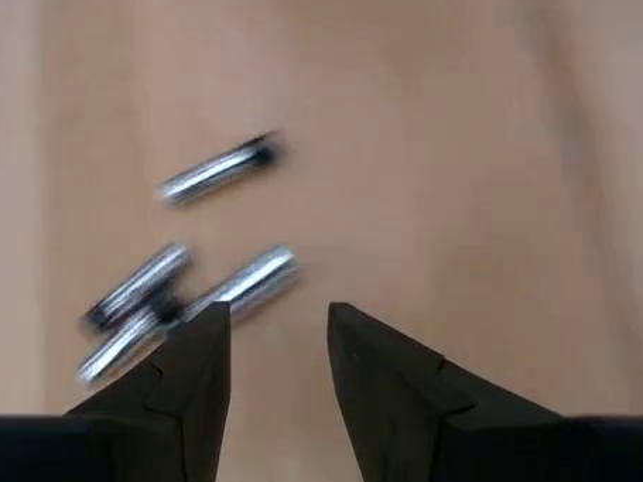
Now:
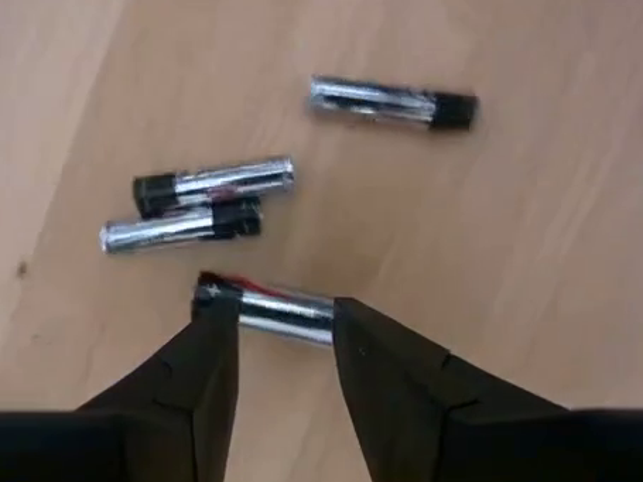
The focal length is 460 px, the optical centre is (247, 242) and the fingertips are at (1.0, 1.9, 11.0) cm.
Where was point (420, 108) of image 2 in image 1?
[239, 161]
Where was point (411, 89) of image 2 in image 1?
[228, 151]
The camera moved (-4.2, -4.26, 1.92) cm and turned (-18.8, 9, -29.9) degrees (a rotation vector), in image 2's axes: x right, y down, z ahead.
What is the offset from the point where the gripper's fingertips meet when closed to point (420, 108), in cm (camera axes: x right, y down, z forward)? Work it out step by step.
In image 1: (239, 161)
Lens distortion: small
Corrected for the turn = (239, 161) rotated by (18.8, -9, 29.9) degrees = (253, -17)
Disparity in x = 253 - 420 = -167 px
Pixels from centre = 253 - 247 = 6 px
Depth = (focal length * move right - pixels from centre * move ahead) / disparity = (460 * (-4.2) - 6 * 1.92) / (-167) = (-1932 - 11.52) / (-167) = -1943.52 / (-167) = 11.6 cm
Right of the camera = (x - centre x) * depth / focal length = (420 - 247) * 11.6 / 460 = 4.4 cm
Down from the camera = (y - centre y) * depth / focal length = (108 - 242) * 11.6 / 460 = -3.4 cm
From the fingertips = (right, down, depth) - fingertips = (4.4, -3.4, 11.6) - (1.0, 1.9, 11.0) = (3.4, -5.3, 0.6) cm
Is that point where the fingertips would close? no
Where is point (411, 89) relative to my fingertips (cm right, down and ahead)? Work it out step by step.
In image 1: (228, 151)
Lens distortion: small
Corrected for the turn = (228, 151) rotated by (18.8, -9, 29.9) degrees = (248, -35)
Disparity in x = 248 - 411 = -163 px
Pixels from centre = 248 - 247 = 1 px
Depth = (focal length * move right - pixels from centre * move ahead) / disparity = (460 * (-4.2) - 1 * 1.92) / (-163) = (-1932 - 1.92) / (-163) = -1933.92 / (-163) = 11.9 cm
Right of the camera = (x - centre x) * depth / focal length = (411 - 247) * 11.9 / 460 = 4.2 cm
Down from the camera = (y - centre y) * depth / focal length = (89 - 242) * 11.9 / 460 = -4.0 cm
From the fingertips = (right, down, depth) - fingertips = (4.2, -4.0, 11.9) - (1.0, 1.9, 11.0) = (3.2, -5.9, 0.9) cm
Is that point where the fingertips would close? no
